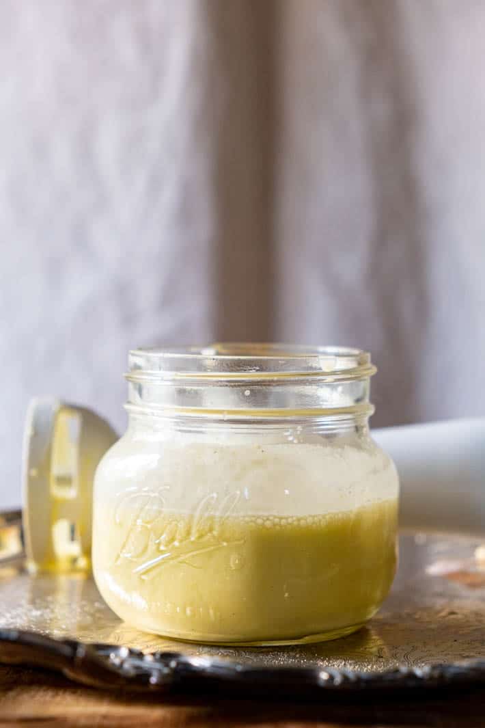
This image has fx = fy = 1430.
Query: Please estimate the real-world length of the jar base at (274, 641), taking its longest visible dimension. [metres] Return JSON.
Result: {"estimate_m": 0.067}
Query: I'd like to know the width of the ball mason jar at (247, 497). [metres] Return JSON.
Result: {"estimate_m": 0.102}
Query: If I'm looking through this camera, how far away is the jar base at (274, 641)? [metres] Return JSON.
Result: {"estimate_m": 0.474}
Query: What size is the threaded jar neck at (250, 383) along its longest edge? [metres] Return JSON.
Result: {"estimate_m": 0.082}
Query: Need to know how long the jar mouth at (250, 361) is before moving on. [metres] Return JSON.
Result: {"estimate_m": 0.084}
